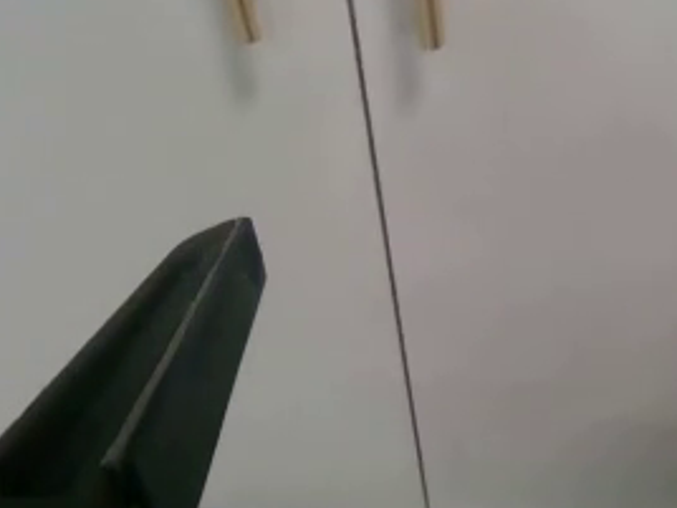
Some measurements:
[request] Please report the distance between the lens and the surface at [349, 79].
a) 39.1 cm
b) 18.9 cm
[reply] a
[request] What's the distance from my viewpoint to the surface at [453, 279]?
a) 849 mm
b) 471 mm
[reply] b
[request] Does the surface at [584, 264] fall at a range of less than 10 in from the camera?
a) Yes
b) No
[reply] b
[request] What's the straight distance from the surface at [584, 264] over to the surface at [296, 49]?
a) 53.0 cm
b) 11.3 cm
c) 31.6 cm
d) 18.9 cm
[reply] d
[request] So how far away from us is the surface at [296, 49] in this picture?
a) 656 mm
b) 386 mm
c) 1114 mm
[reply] b
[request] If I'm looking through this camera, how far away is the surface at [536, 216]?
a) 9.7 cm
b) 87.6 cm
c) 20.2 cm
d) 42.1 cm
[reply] d
